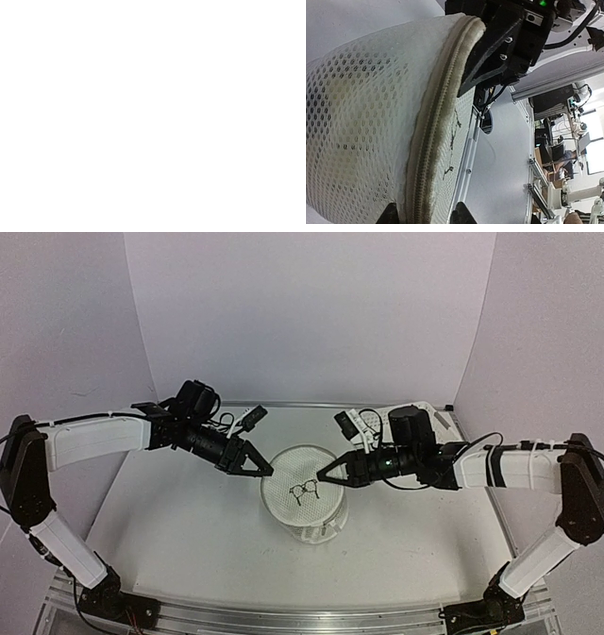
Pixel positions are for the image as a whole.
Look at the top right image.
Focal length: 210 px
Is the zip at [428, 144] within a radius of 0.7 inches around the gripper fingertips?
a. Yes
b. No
b.

